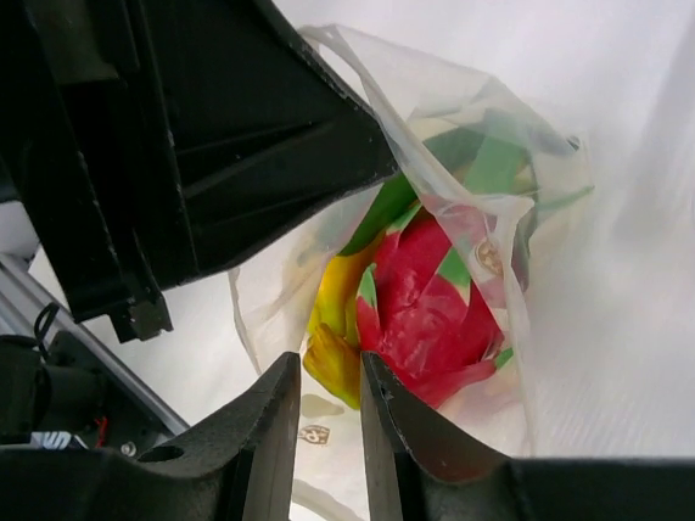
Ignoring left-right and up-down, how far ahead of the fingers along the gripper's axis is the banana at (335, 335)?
8.6 cm more.

